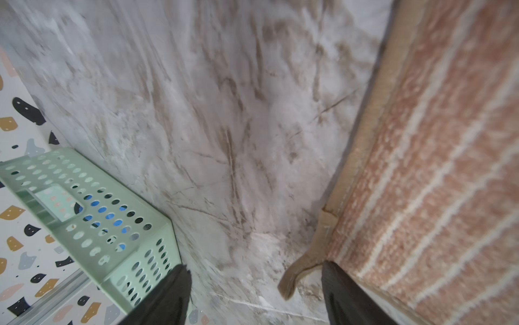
Relative to my fingers, the basket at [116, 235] is on my left.
The basket lies ahead of the gripper tips, along the gripper axis, by 8.3 cm.
